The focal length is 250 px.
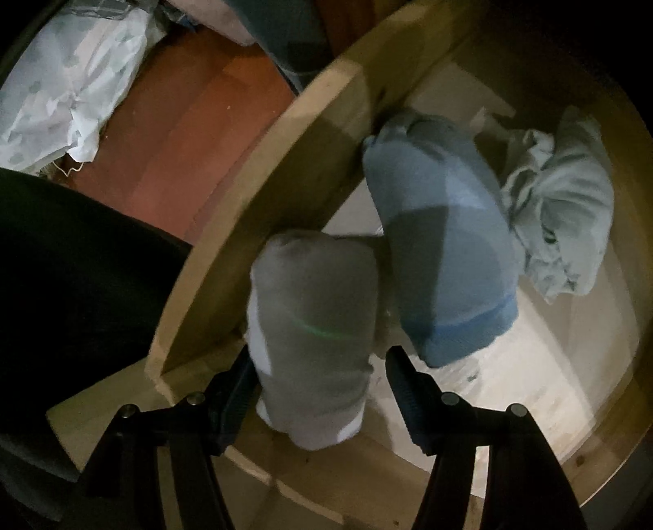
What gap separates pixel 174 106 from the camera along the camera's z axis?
0.421 metres

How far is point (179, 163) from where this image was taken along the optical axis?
0.449m

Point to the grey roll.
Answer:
[314, 321]

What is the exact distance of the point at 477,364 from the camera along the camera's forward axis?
0.358 feet

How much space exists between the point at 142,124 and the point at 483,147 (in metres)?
0.754

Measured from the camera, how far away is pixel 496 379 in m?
0.107

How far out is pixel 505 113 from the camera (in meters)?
0.082

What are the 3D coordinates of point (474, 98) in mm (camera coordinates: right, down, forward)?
(77, -94, 84)

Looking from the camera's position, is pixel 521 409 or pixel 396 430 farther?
pixel 396 430

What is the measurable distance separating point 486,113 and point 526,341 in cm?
12.1

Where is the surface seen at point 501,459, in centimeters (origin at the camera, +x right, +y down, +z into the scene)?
(4.9, 4.8, 4.2)

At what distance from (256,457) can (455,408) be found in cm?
9.1

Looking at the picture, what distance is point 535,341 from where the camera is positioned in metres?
0.099

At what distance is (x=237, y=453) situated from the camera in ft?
0.301

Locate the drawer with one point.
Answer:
[261, 195]

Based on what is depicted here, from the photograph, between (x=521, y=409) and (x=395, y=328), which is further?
(x=395, y=328)

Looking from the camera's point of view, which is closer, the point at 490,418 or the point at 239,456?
the point at 490,418

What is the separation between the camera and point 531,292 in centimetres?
9.7

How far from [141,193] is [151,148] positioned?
4.70 inches

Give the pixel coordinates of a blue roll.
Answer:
(444, 236)
